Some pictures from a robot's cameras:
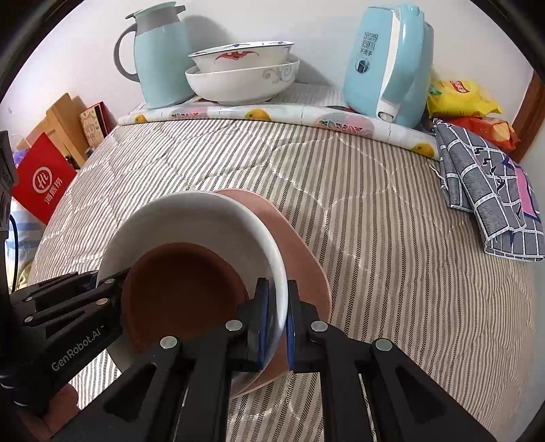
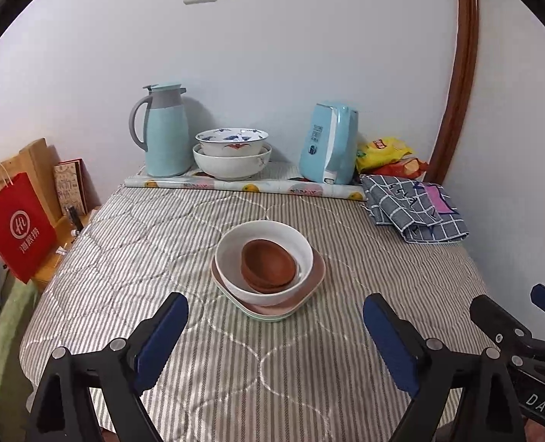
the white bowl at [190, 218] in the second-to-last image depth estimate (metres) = 0.133
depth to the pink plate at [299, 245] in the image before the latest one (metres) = 0.136
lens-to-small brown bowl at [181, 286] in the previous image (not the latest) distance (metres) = 0.112
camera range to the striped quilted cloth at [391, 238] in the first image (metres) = 0.183
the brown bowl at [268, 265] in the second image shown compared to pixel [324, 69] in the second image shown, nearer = brown bowl at [268, 265] in the second image shown
